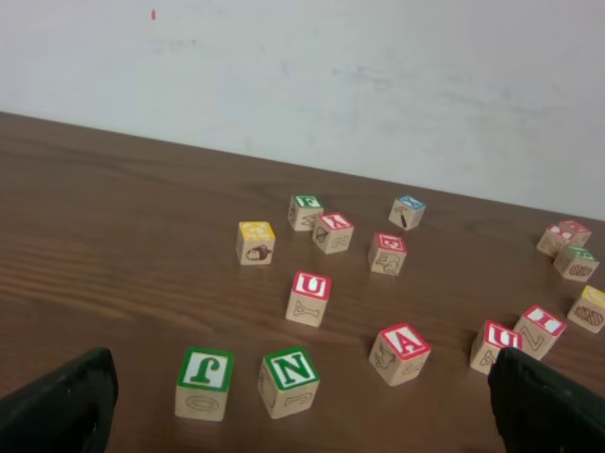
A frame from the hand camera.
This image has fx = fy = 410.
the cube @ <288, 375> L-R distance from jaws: Left by 7 mm.
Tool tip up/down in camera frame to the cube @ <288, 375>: Down.
